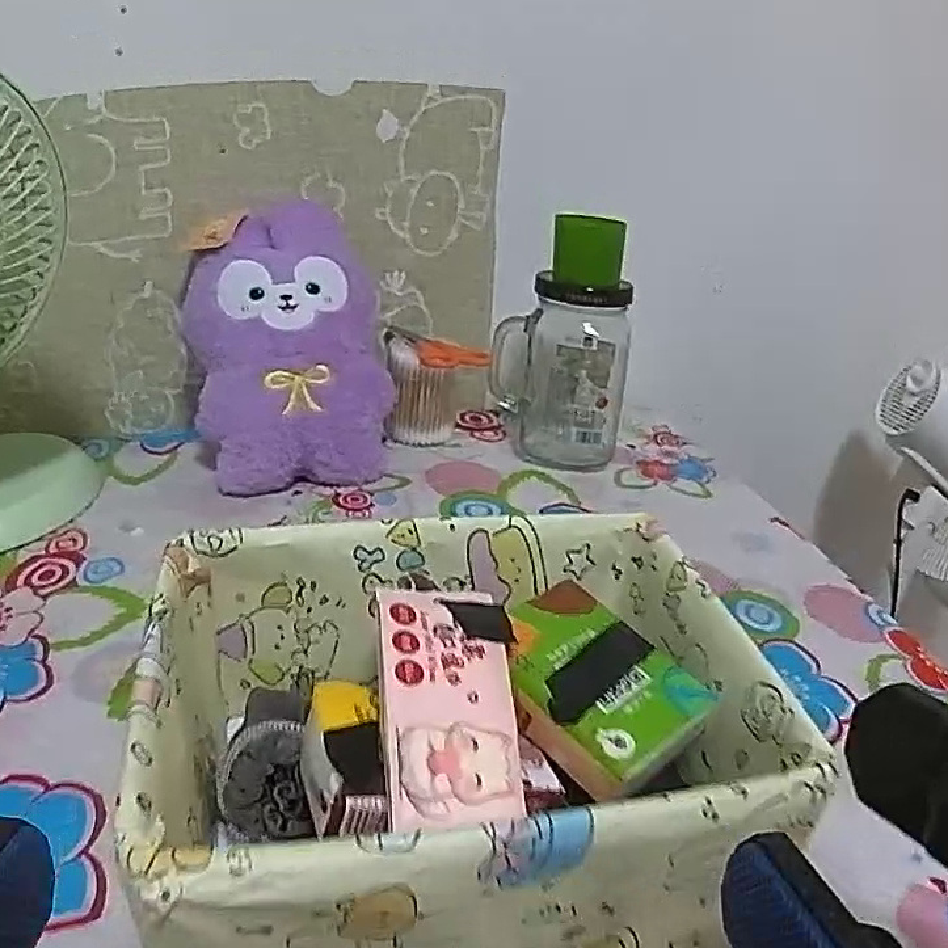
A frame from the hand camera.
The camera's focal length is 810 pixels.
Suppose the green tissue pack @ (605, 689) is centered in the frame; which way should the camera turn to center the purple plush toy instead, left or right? left
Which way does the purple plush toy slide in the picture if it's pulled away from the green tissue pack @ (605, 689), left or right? left
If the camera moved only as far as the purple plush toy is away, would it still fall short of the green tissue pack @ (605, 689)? no
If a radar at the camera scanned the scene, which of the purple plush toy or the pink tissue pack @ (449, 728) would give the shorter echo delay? the pink tissue pack
